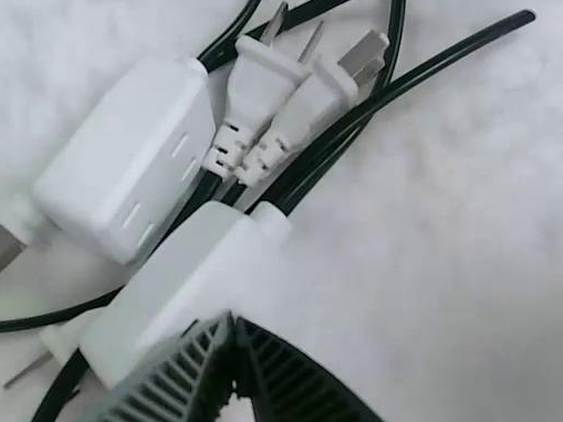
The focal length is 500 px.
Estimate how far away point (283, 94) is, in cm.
13.5
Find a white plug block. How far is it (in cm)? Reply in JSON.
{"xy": [113, 185], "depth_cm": 11.0}
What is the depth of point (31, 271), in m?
0.145
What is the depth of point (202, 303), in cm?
11.3
